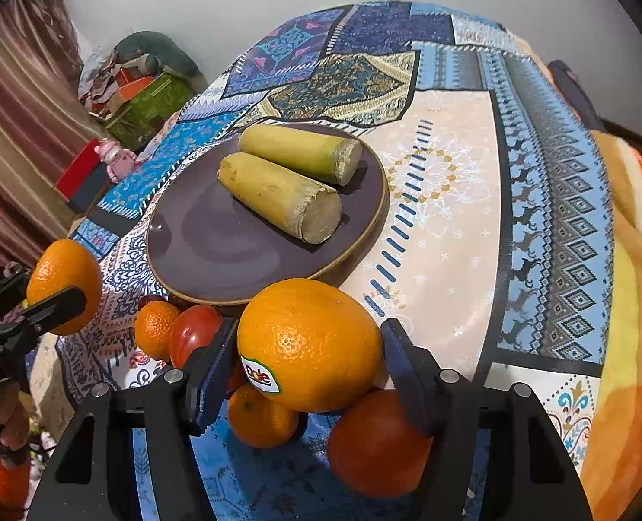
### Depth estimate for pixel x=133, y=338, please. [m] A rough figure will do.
0.16 metres

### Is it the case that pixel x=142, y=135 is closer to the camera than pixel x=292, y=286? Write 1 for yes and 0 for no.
0

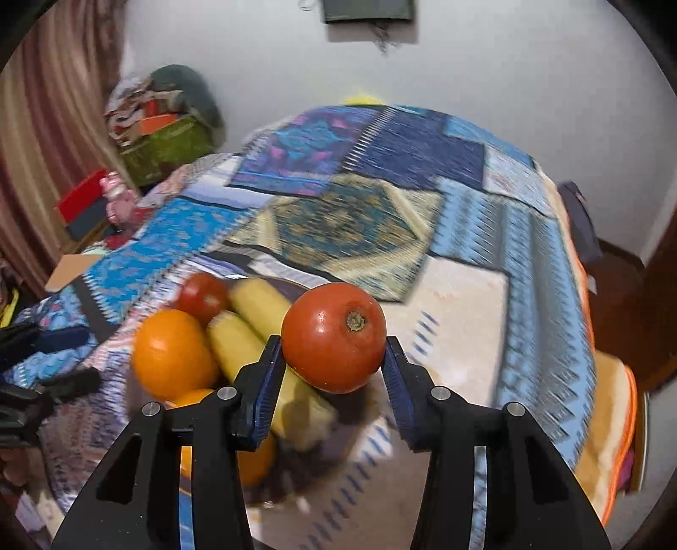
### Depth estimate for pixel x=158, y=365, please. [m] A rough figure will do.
0.13 metres

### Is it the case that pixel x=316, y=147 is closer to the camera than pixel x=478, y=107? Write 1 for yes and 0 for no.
1

